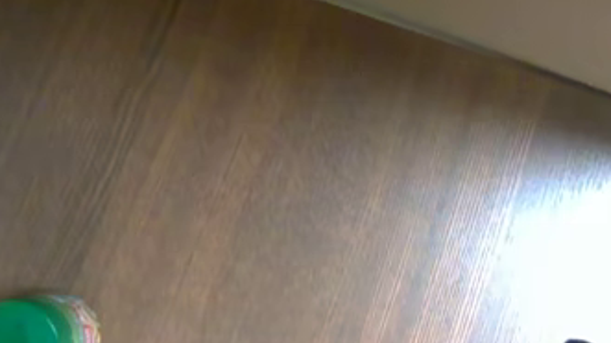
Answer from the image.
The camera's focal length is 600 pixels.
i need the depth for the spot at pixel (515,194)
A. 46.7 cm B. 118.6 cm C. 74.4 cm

A. 46.7 cm

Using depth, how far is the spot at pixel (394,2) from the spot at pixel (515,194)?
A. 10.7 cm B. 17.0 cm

B. 17.0 cm

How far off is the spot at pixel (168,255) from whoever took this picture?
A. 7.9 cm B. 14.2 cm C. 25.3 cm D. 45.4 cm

D. 45.4 cm

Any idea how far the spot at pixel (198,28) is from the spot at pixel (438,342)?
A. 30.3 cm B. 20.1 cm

A. 30.3 cm

